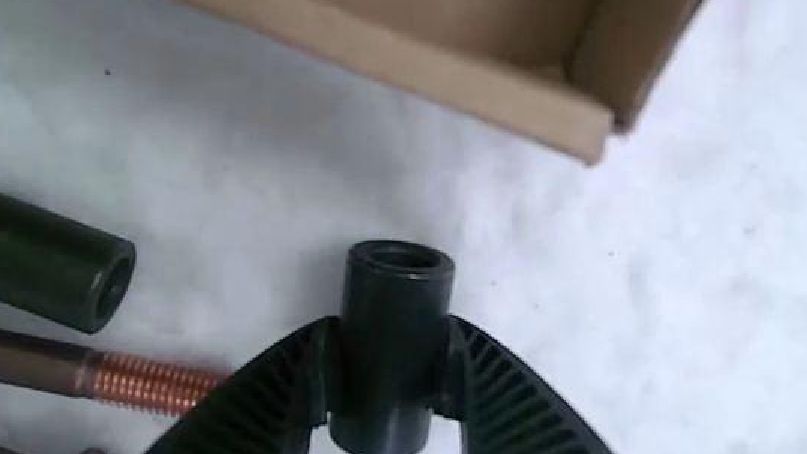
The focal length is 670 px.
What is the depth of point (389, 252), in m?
0.12
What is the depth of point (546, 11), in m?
0.11
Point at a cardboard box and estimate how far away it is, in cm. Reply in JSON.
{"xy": [363, 41], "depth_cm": 7.1}
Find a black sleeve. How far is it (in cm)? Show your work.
Location: (398, 280)
Opposite edges: (343, 343), (442, 360)
Apparent size = √((442 - 343)² + (360 - 343)²) = 100 px
Actual size ≈ 1.7 cm
Distance = focal length × actual size / apparent size = 670 × 1.7 / 100 = 11.4 cm
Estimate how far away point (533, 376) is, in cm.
10.7
